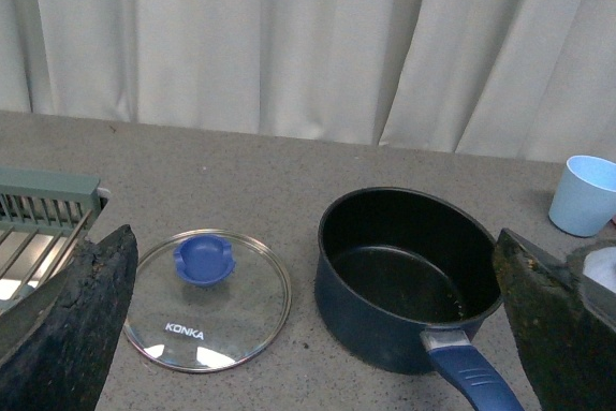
How much more must the gripper move forward for its fingers to be level with the pot at pixel (407, 290)? In cm, please. Leave out the unit.
24.1

vertical distance from gripper axis to the pot at pixel (407, 290) (gripper frame)? In cm, please. Leave out the unit. Count up as positive.
-27.0

Please say if the pot at pixel (407, 290) is on the left or right of the tool.
right

